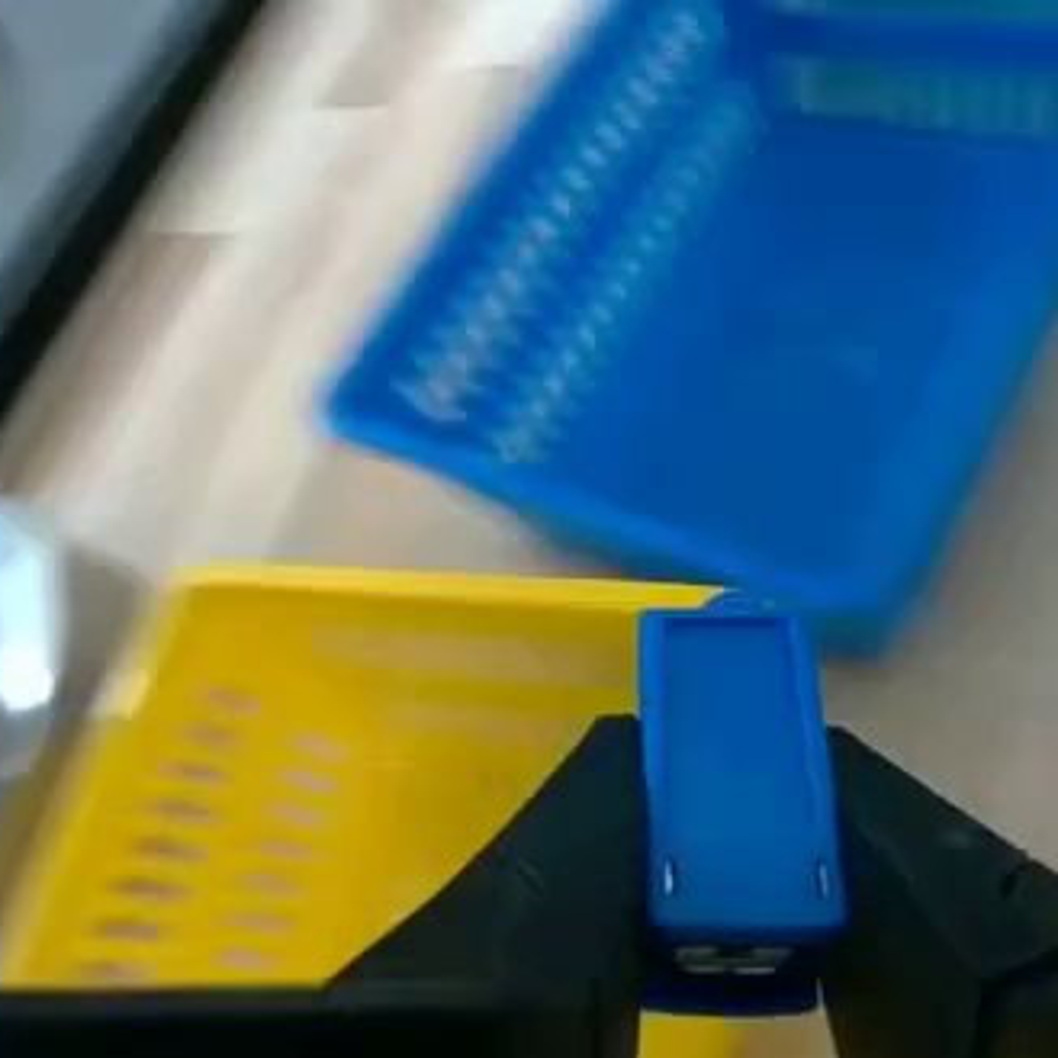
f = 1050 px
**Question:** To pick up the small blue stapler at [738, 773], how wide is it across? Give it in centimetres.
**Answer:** 1.6 cm

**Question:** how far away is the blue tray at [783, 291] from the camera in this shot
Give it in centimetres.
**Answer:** 23.8 cm

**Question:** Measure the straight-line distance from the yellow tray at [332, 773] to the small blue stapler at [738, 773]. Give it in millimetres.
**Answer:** 137 mm

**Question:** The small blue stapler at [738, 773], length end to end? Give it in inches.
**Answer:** 1.4 in

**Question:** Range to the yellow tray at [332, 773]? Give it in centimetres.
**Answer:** 20.5 cm

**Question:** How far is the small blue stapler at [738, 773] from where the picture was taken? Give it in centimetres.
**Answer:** 8.8 cm

